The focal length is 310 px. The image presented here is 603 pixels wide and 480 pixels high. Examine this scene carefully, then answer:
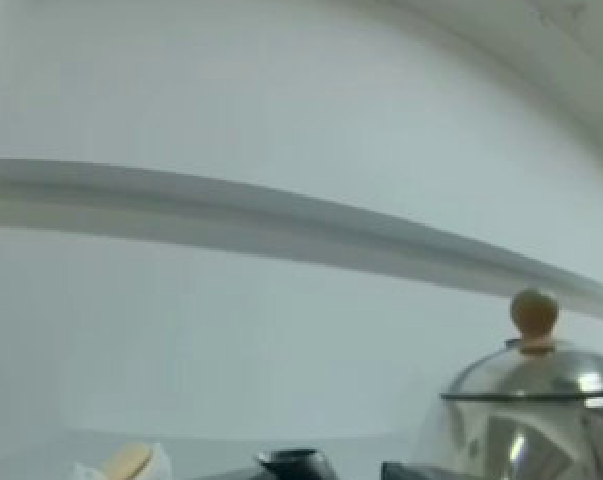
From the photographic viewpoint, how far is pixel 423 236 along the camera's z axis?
99.5cm

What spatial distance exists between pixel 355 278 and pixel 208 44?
90.2 cm

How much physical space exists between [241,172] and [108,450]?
724 millimetres

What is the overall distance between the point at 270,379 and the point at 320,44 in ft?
3.900

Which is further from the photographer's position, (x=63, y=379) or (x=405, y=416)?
(x=405, y=416)

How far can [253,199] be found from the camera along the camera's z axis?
868 millimetres

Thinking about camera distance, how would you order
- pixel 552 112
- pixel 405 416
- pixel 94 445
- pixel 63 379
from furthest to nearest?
pixel 552 112 > pixel 405 416 > pixel 63 379 > pixel 94 445

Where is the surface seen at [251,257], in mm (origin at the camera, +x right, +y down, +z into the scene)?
(-139, 47, 874)

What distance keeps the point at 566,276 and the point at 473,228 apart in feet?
2.227

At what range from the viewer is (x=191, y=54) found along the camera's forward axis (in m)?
0.948

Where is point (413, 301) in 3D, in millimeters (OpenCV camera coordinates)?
(366, 191, 966)

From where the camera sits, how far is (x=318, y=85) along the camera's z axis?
3.418 feet

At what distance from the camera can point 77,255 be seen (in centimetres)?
74.9

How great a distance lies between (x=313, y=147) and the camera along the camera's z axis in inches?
36.14

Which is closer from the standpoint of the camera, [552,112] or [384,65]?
[384,65]

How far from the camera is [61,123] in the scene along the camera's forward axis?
0.737 meters

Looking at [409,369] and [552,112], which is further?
[552,112]

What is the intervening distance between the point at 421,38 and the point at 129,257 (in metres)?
1.630

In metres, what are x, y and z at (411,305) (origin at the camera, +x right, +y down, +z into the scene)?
(0.357, 0.203, 0.957)

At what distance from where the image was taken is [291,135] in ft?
2.994

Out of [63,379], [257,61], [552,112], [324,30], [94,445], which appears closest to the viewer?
[94,445]

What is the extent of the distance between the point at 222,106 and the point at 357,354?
0.810 meters

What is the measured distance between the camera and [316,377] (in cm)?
78.6
